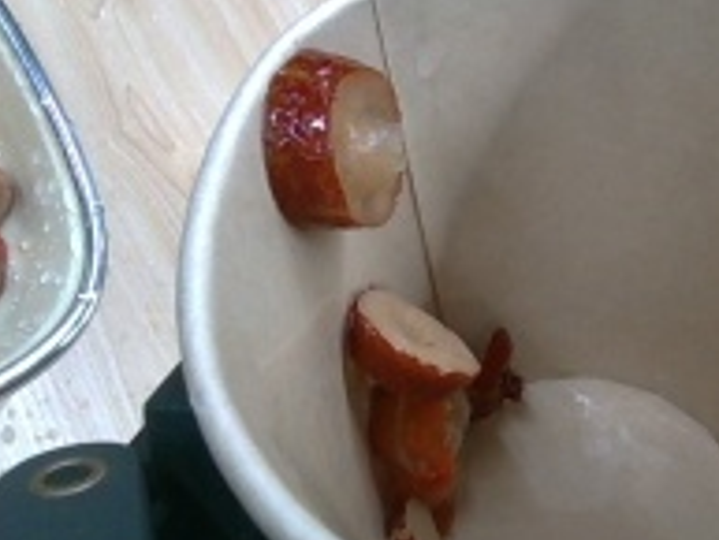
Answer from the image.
Prompt: delta depth the spot at [72, 76] vs the spot at [620, 46]? Reply in plain English.
Response: By about 270 mm.

Prompt: Distance from the spot at [188, 98] to the spot at [42, 221]? Reply in plain English.
Response: Estimated: 200 mm.

Prompt: Please tell me the depth of the spot at [188, 98] as seen from the camera. Reply in plain English.
Response: Somewhere near 392 mm.

Prompt: what is distance of the spot at [42, 221] to the camera
Reply in plain English.
Response: Depth: 204 mm.

Prompt: Is the spot at [668, 258] at a shallower depth than the spot at [691, 87]? True or false?
Response: false

Prompt: Along the viewing direction, how far away is the spot at [687, 184]? Reply in plain English.
Response: I'd say 115 mm.

